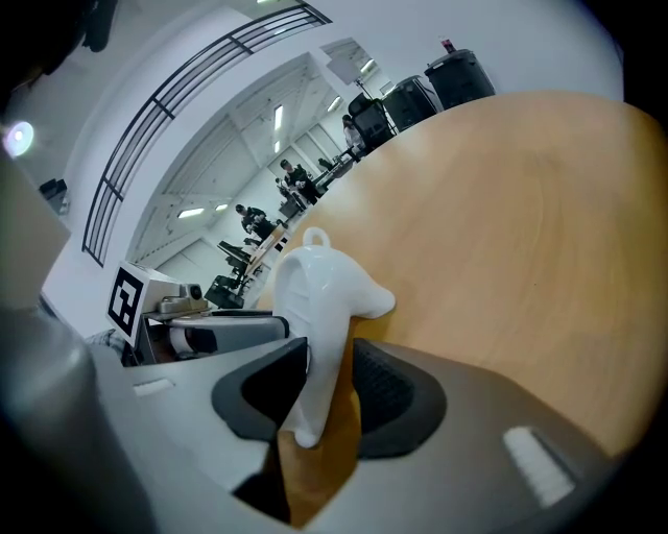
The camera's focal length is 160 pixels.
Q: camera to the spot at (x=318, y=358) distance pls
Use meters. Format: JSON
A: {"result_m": 0.10}
